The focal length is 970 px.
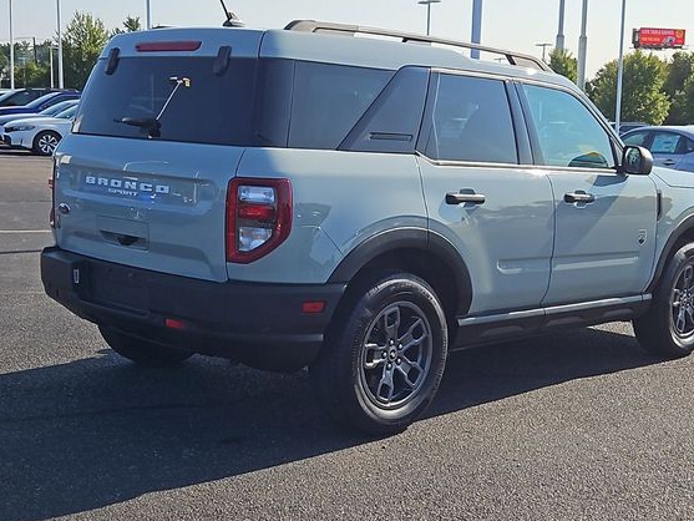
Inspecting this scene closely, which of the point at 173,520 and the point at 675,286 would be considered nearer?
the point at 173,520

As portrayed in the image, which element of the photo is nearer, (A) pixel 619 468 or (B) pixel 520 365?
(A) pixel 619 468

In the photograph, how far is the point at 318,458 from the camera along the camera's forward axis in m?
4.65

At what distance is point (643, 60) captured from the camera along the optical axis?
2434 inches

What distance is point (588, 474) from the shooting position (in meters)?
4.52

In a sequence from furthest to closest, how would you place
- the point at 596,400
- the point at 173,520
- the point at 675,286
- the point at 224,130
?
1. the point at 675,286
2. the point at 596,400
3. the point at 224,130
4. the point at 173,520

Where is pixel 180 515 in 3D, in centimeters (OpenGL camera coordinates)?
(-67, -103, -394)

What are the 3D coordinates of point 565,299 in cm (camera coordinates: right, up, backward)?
(133, -24, -590)

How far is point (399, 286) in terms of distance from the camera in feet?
16.0

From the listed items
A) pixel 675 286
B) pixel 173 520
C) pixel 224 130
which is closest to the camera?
pixel 173 520

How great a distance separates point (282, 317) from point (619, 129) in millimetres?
30517

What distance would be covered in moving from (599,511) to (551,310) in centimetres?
187

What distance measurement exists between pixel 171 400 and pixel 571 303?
2470 millimetres

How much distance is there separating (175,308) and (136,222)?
1.74ft

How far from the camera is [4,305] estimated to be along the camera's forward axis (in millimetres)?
7533

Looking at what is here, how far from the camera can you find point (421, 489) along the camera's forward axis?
14.1ft

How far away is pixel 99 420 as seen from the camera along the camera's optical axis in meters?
5.04

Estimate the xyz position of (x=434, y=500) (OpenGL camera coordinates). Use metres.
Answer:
(0.37, -1.03, -4.16)

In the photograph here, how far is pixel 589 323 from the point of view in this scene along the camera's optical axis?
6.16m

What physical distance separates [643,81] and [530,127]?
5979 centimetres

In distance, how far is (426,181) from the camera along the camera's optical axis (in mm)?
4982

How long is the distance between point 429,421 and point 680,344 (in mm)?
2448
